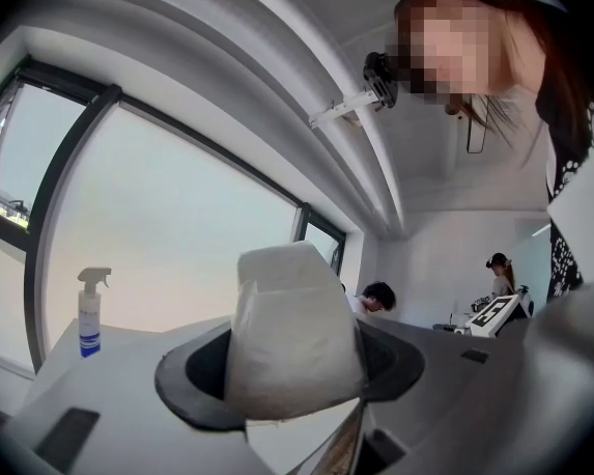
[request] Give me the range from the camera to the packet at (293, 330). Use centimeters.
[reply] 7.6 centimeters
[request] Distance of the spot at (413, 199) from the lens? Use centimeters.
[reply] 229.1 centimeters
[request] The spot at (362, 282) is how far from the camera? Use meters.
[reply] 1.823 meters
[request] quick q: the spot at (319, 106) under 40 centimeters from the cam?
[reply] No
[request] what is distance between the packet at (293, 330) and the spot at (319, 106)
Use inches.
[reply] 37.8 inches
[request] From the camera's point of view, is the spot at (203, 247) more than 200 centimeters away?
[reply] No
